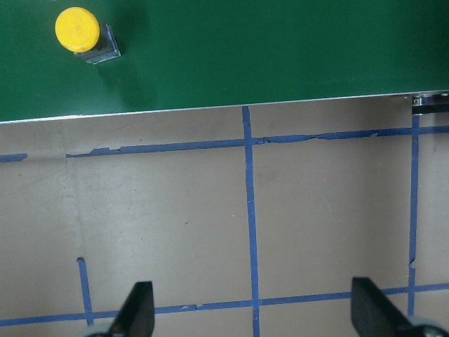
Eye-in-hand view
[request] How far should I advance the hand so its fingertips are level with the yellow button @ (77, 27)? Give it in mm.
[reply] Approx. 166 mm.
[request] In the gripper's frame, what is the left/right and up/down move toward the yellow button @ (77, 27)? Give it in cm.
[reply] Left 15.2 cm / up 17.3 cm.
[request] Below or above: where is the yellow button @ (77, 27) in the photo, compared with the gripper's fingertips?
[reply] Above.
